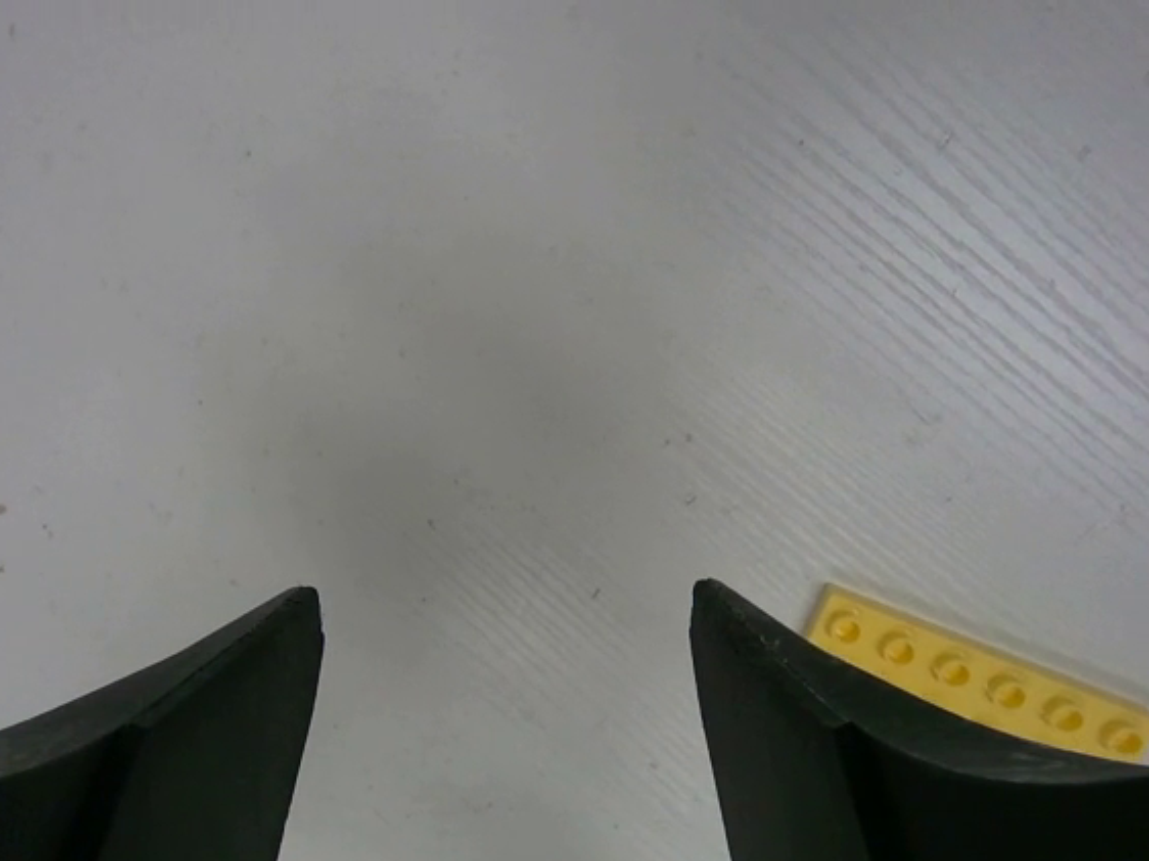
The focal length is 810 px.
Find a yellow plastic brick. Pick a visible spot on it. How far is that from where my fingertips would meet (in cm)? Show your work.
Where the fingertips would meet: at (505, 601), depth: about 14.9 cm
Yellow plastic brick: at (982, 684), depth: about 23.0 cm
Forward = object depth - fingertip depth = 23.0 - 14.9 = 8.1 cm
Right of the fingertips: about 13.4 cm
Down from the fingertips: about 3.5 cm
Total distance = sqrt(forward^2 + right^2 + down^2) = sqrt(8.1^2 + 13.4^2 + 3.5^2) = 16.0 cm
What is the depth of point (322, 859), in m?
0.32
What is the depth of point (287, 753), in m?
0.13
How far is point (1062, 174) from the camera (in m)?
0.20
